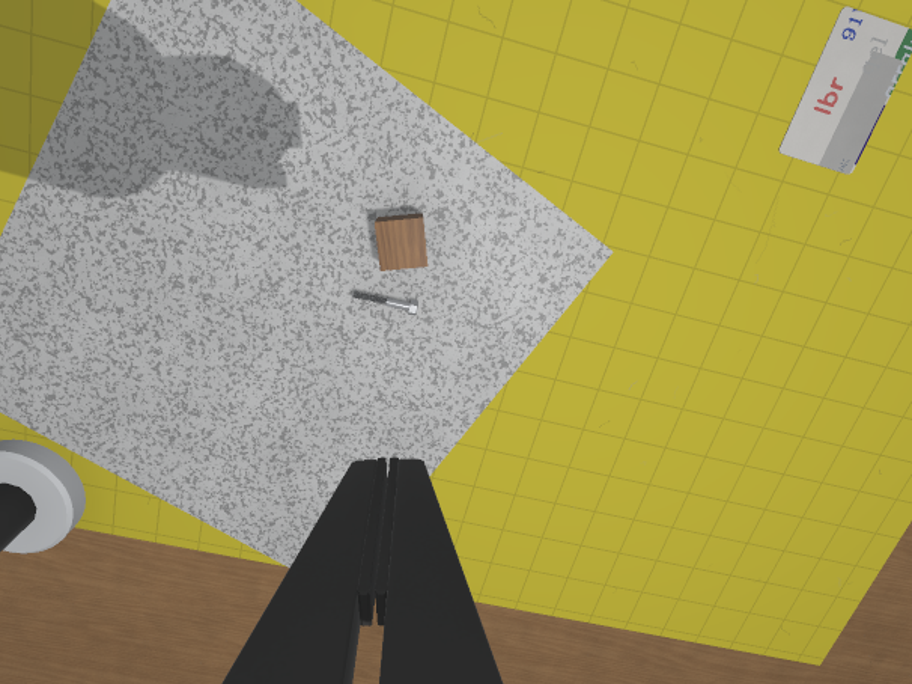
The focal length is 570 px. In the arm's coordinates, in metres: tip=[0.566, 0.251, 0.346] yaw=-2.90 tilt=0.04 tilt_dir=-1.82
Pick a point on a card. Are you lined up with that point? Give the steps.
Card: at (848, 91)
Where the gripper would land: (406, 263)
Error right in the picture ≈ 0.280 m
Error up in the picture ≈ 0.097 m
Picture right, in the arm's axes = (cos(yaw), sin(yaw)) = (cos(-2.90), sin(-2.90)) = (-0.971, -0.239)
Picture up, in the arm's axes = (-sin(yaw), cos(yaw)) = (0.239, -0.971)
Move = error right × picture right + error up × picture up = 0.280 × (-0.971, -0.239) + 0.097 × (0.239, -0.971) = (-0.249, -0.161) m
Target = tip + move = (0.566, 0.251) + (-0.249, -0.161) = (0.317, 0.090) m
Length of the move = √((-0.249)² + (-0.161)²) = 0.297 m
Lined up (within 0.02 m)? 0.297 ≥ 0.02, so no
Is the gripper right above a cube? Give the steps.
Cube: at (401, 241)
Where the gripper would land: (406, 263)
Error right in the picture ≈ -0.003 m
Error up in the picture ≈ 0.014 m
Picture right, in the arm's axes = (cos(yaw), sin(yaw)) = (cos(-2.90), sin(-2.90)) = (-0.971, -0.239)
Picture up, in the arm's axes = (-sin(yaw), cos(yaw)) = (0.239, -0.971)
Move = error right × picture right + error up × picture up = -0.003 × (-0.971, -0.239) + 0.014 × (0.239, -0.971) = (0.006, -0.013) m
Target = tip + move = (0.566, 0.251) + (0.006, -0.013) = (0.572, 0.238) m
Length of the move = √(0.006² + (-0.013)²) = 0.014 m
Lined up (within 0.02 m)? 0.014 < 0.02, so yes
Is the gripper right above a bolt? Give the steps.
Bolt: at (389, 302)
Where the gripper would land: (406, 263)
Error right in the picture ≈ -0.013 m
Error up in the picture ≈ -0.030 m
Picture right, in the arm's axes = (cos(yaw), sin(yaw)) = (cos(-2.90), sin(-2.90)) = (-0.971, -0.239)
Picture up, in the arm's axes = (-sin(yaw), cos(yaw)) = (0.239, -0.971)
Move = error right × picture right + error up × picture up = -0.013 × (-0.971, -0.239) + (-0.030) × (0.239, -0.971) = (0.005, 0.032) m
Target = tip + move = (0.566, 0.251) + (0.005, 0.032) = (0.571, 0.283) m
Length of the move = √(0.005² + 0.032²) = 0.032 m
Lined up (within 0.02 m)? 0.032 ≥ 0.02, so no
